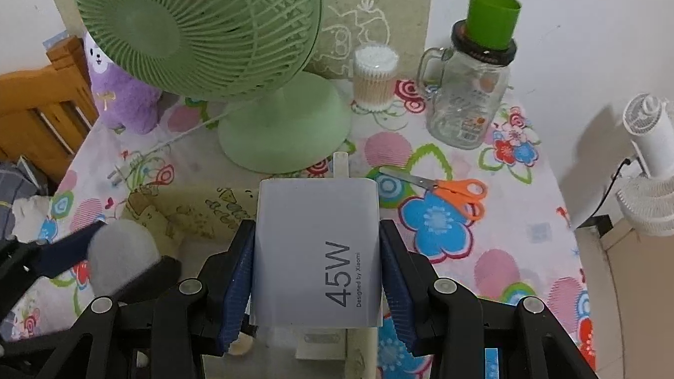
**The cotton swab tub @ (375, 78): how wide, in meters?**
0.054 meters

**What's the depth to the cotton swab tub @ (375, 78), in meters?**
0.357 meters

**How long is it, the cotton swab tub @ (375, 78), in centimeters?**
8.8 centimeters

